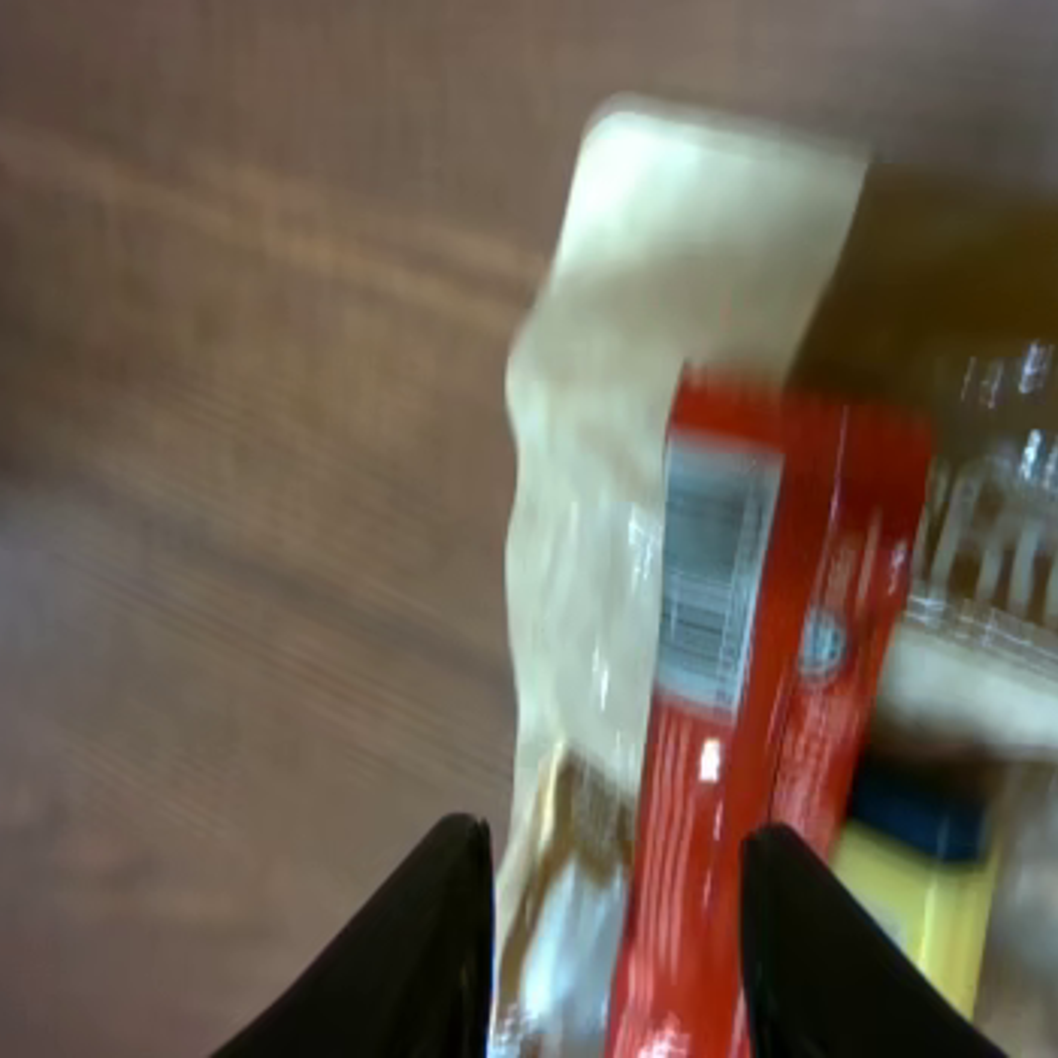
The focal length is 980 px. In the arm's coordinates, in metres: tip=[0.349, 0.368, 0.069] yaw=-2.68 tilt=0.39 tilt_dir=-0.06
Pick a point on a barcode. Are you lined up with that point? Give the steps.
Barcode: at (717, 512)
Where the gripper would land: (717, 716)
Error right in the picture ≈ -0.001 m
Error up in the picture ≈ 0.026 m
Picture right, in the arm's axes = (cos(yaw), sin(yaw)) = (cos(-2.68), sin(-2.68)) = (-0.895, -0.445)
Picture up, in the arm's axes = (-sin(yaw), cos(yaw)) = (0.445, -0.895)
Move = error right × picture right + error up × picture up = -0.001 × (-0.895, -0.445) + 0.026 × (0.445, -0.895) = (0.012, -0.023) m
Goal = tip + move = (0.349, 0.368) + (0.012, -0.023) = (0.361, 0.345) m
Distance to move = √(0.012² + (-0.023)²) = 0.026 m
Lined up (within 0.02 m)? 0.026 ≥ 0.02, so no
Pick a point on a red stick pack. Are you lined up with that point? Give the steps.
Red stick pack: at (799, 470)
Where the gripper would land: (717, 716)
Error right in the picture ≈ 0.008 m
Error up in the picture ≈ 0.033 m
Picture right, in the arm's axes = (cos(yaw), sin(yaw)) = (cos(-2.68), sin(-2.68)) = (-0.895, -0.445)
Picture up, in the arm's axes = (-sin(yaw), cos(yaw)) = (0.445, -0.895)
Move = error right × picture right + error up × picture up = 0.008 × (-0.895, -0.445) + 0.033 × (0.445, -0.895) = (0.008, -0.033) m
Goal = tip + move = (0.349, 0.368) + (0.008, -0.033) = (0.357, 0.335) m
Distance to move = √(0.008² + (-0.033)²) = 0.034 m
Lined up (within 0.02 m)? 0.034 ≥ 0.02, so no
